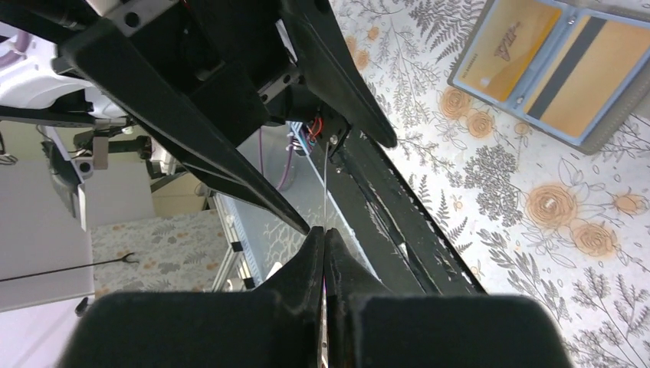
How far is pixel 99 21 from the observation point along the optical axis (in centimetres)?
12.0

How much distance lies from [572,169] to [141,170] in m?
2.64

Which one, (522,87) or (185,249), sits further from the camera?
(185,249)

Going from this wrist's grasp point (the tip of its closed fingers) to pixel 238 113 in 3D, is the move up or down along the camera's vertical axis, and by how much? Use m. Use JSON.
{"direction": "up", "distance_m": 0.061}

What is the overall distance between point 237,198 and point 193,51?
0.259ft

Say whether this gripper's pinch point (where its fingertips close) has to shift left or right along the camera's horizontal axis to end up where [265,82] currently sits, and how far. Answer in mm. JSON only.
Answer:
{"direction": "left", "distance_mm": 37}

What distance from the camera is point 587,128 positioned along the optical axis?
0.876 feet

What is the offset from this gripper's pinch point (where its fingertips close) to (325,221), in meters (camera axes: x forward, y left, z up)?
(0.412, 0.004, -0.039)

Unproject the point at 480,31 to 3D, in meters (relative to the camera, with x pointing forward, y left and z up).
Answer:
(0.321, -0.149, 0.153)

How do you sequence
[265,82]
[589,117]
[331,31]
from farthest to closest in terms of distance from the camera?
1. [589,117]
2. [265,82]
3. [331,31]

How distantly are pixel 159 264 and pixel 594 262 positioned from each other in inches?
88.83

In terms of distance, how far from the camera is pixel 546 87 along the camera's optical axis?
28.9 centimetres

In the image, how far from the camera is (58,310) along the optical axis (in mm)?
1929

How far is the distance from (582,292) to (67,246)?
2.35 metres

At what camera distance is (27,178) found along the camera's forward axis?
183.4 cm

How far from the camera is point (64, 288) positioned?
1821mm

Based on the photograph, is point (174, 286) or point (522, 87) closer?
point (522, 87)

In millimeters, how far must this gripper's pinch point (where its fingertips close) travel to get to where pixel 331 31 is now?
94

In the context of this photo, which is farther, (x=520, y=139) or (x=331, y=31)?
(x=520, y=139)

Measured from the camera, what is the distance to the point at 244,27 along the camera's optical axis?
16.6 cm

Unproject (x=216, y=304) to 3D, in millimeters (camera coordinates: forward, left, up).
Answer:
(33, 11, -12)

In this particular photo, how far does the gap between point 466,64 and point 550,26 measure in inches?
2.93

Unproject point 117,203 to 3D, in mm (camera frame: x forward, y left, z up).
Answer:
(2219, 1421, -106)

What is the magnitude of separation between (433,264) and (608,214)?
0.18m

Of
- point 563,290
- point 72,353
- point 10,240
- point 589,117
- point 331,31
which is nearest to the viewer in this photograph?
point 72,353

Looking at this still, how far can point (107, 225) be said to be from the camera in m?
2.12

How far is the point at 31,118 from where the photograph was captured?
37.9 cm
